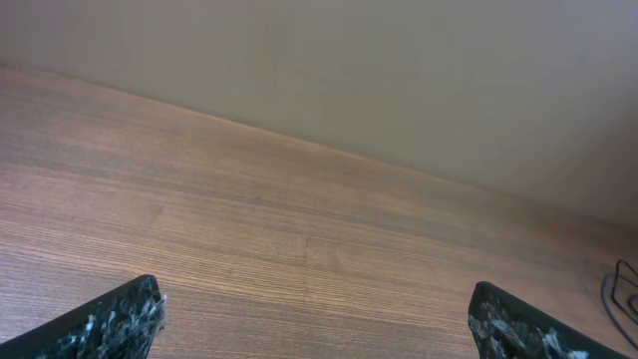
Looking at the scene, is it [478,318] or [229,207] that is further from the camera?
[229,207]

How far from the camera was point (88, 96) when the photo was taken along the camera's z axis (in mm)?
507

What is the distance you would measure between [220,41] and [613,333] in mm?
714

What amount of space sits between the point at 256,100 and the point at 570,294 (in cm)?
59.2

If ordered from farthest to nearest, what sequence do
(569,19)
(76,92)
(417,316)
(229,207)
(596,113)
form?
(596,113) > (569,19) > (76,92) > (229,207) > (417,316)

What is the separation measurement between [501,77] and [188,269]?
2.072ft

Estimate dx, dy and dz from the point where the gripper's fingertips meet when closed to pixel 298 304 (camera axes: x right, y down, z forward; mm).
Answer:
(-19, 81, 204)

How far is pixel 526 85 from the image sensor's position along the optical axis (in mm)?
625

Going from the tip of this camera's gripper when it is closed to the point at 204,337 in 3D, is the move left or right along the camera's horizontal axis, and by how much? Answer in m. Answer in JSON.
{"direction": "left", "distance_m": 0.087}

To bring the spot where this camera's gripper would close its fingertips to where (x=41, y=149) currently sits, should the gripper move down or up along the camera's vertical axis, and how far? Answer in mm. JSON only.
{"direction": "up", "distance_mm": 70}

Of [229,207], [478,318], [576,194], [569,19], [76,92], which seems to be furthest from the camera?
[576,194]

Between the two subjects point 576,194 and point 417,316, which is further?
point 576,194

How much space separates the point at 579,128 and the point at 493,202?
0.817ft

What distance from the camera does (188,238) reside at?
1.066 feet

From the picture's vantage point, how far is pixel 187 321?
0.251 meters

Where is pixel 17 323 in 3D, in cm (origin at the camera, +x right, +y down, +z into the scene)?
(-20.2, 9.6, 21.4)

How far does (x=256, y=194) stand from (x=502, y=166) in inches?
22.65

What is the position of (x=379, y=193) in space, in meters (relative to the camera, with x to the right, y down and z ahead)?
(0.099, 0.023, 0.542)

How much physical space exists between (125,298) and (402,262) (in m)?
0.365

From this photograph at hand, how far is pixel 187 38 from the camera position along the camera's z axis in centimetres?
53.7

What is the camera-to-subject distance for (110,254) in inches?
11.00

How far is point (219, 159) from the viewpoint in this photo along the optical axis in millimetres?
474

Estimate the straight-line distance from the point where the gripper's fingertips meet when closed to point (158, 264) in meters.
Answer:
0.243

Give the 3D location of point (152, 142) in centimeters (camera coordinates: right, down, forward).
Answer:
(-23.7, -5.4, 45.5)

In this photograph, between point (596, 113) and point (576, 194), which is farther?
point (576, 194)

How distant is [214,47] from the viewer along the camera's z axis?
0.548 m

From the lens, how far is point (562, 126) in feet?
2.229
